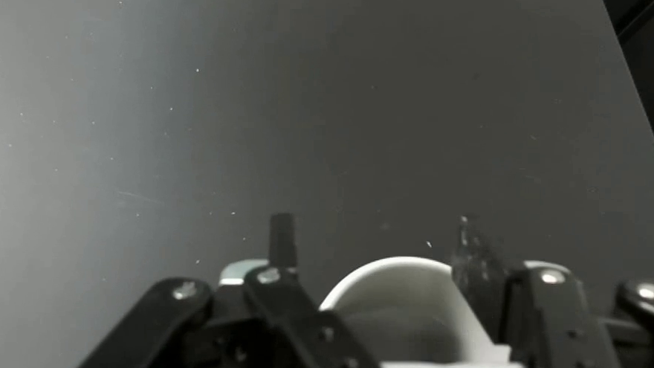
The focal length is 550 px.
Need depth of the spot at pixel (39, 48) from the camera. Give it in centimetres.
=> Looks like 35.0 cm.
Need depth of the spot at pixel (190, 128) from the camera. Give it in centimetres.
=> Looks like 35.7 cm.
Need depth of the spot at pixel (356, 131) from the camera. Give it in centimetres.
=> Looks like 39.7 cm.
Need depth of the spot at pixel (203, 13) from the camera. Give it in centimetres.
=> Looks like 40.4 cm.
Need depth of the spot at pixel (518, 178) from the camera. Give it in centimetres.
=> Looks like 42.1 cm.
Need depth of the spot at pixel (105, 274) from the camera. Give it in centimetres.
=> Looks like 30.0 cm.
